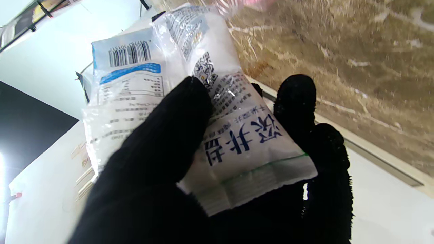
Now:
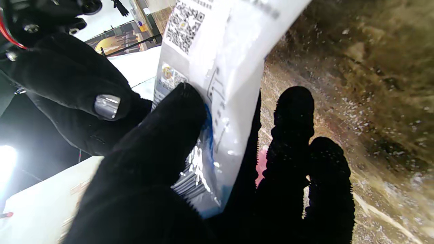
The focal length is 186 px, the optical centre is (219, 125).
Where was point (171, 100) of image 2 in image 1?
on the gripper
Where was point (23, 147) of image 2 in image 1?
[6, 147]
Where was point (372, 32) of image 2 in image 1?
out of view
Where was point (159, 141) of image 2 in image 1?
on the gripper
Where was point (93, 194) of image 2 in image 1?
on the gripper
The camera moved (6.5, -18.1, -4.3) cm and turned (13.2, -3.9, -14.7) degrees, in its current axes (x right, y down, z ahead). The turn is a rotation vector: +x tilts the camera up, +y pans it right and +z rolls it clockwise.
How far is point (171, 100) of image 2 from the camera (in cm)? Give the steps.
Match in image 1: it moves with the camera, so can't triangulate
Depth by eye ≈ 7.9 cm
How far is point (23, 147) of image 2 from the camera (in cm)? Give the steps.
Match in image 1: (6, 147)
Lens distortion: too large to triangulate
Depth by eye ≈ 280.7 cm
